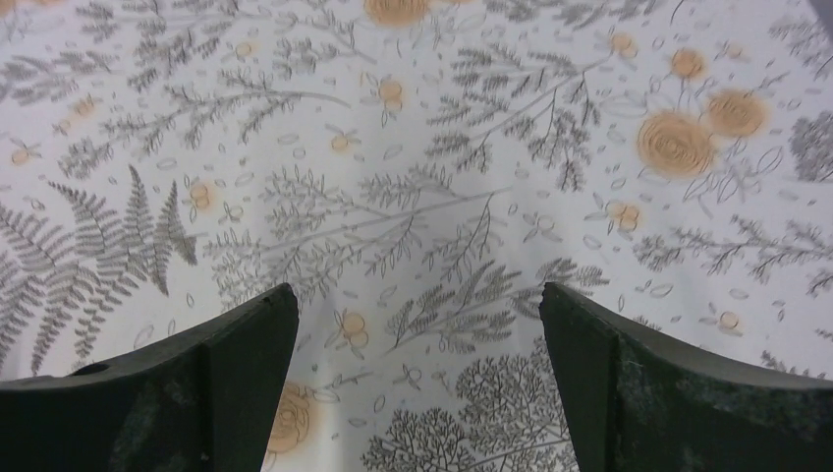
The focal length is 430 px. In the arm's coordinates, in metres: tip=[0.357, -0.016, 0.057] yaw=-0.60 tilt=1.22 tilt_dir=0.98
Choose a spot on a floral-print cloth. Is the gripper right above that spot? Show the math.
Floral-print cloth: pixel (415, 156)
Spot straight below the gripper: (422, 318)
Error right in the picture ≈ -0.003 m
Error up in the picture ≈ 0.086 m
Picture right, in the arm's axes = (cos(yaw), sin(yaw)) = (cos(-0.60), sin(-0.60)) = (0.825, -0.565)
Picture up, in the arm's axes = (-sin(yaw), cos(yaw)) = (0.565, 0.825)
Move = error right * picture right + error up * picture up = -0.003 * (0.825, -0.565) + 0.086 * (0.565, 0.825) = (0.046, 0.073) m
Goal = tip + move = (0.357, -0.016) + (0.046, 0.073) = (0.403, 0.057) m
Distance to move = sqrt(0.046^2 + 0.073^2) = 0.086 m
Lined up (within 0.02 m)? 0.086 >= 0.02, so no
